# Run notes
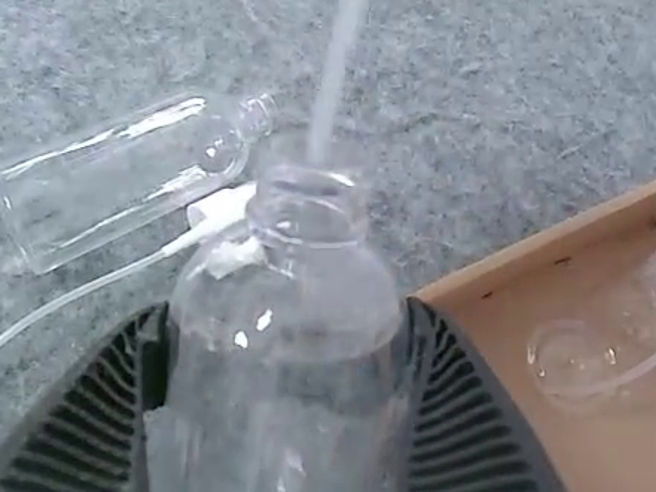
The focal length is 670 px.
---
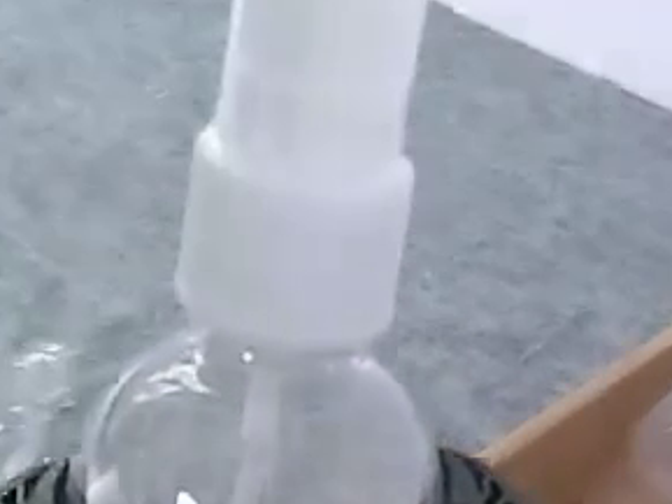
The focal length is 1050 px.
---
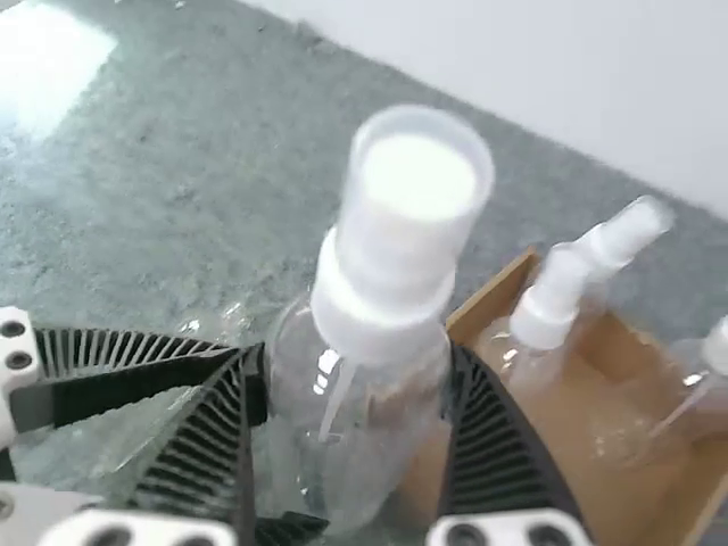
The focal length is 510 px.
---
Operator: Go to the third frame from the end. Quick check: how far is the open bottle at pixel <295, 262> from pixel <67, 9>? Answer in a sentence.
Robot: It comes to 23.7 cm.
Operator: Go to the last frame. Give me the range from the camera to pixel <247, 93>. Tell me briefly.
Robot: Around 49.7 cm.
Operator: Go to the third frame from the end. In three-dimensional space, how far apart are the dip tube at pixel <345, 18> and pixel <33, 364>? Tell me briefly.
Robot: About 21.2 cm, straight-line.
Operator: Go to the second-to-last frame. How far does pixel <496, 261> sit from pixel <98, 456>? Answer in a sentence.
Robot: They're about 30.7 cm apart.
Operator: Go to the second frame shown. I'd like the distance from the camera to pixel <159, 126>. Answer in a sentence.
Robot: It's about 43.6 cm away.
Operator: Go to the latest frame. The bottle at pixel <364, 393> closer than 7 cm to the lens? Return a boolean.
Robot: False
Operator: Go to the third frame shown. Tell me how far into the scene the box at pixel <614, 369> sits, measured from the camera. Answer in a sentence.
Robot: It's 38.3 cm away.
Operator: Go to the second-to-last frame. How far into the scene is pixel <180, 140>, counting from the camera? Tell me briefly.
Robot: Maybe 43.3 cm.
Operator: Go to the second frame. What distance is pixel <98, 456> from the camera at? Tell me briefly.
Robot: Depth: 12.3 cm.
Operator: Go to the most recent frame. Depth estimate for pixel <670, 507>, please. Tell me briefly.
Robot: About 32.6 cm.
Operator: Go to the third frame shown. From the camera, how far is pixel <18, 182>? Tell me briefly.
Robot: Estimated at 42.9 cm.
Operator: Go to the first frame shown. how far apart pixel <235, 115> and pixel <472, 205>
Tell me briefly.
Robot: Close to 11.4 cm.
